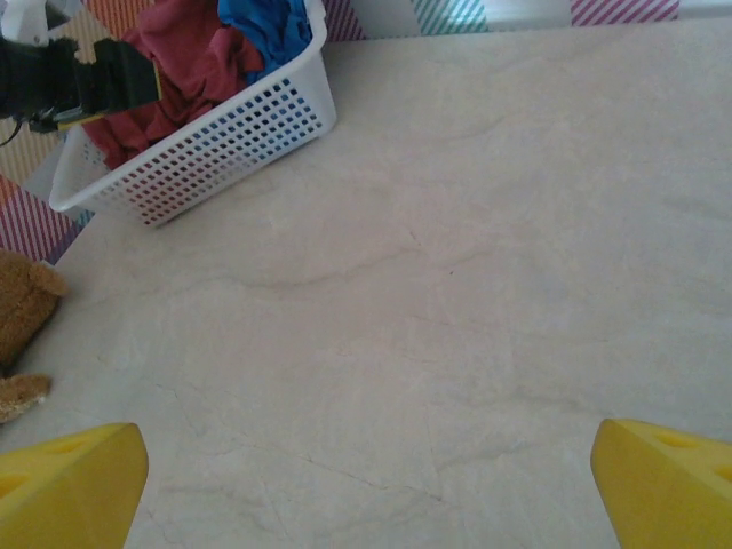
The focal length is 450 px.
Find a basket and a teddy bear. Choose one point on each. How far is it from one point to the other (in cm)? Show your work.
Basket: at (283, 111), depth: about 44.3 cm
Teddy bear: at (31, 288), depth: about 52.3 cm
Gap in the image plane: about 35.7 cm
Depth gap = 52.3 - 44.3 = 8.0 cm
Straight-line distance = sqrt(gap in the image plane^2 + depth gap^2) = sqrt(35.7^2 + 8.0^2) = 36.6 cm
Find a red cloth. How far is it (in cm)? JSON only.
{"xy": [204, 57], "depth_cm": 53.8}
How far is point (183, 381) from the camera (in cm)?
41.0
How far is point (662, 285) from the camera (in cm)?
27.5
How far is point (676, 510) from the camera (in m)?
0.069
